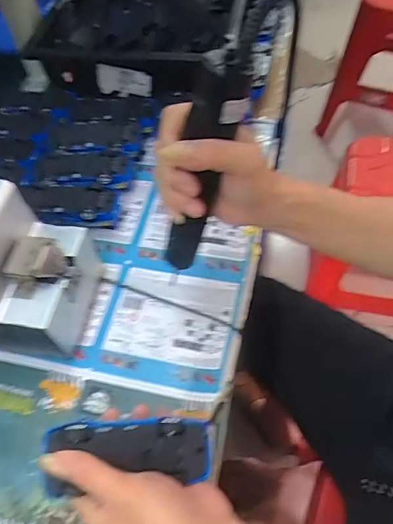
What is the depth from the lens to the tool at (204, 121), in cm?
34.2
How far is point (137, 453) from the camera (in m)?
0.320
